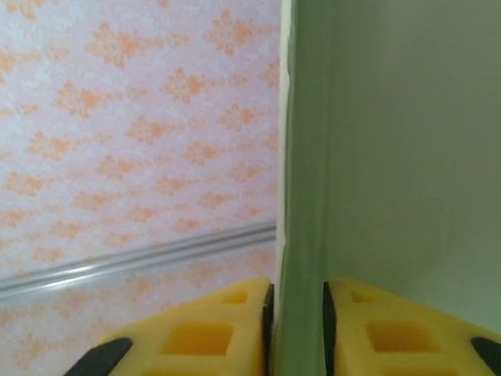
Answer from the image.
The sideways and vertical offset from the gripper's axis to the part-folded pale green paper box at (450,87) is 51 mm to the right and 32 mm up.
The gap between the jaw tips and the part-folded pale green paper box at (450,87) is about 84 mm.
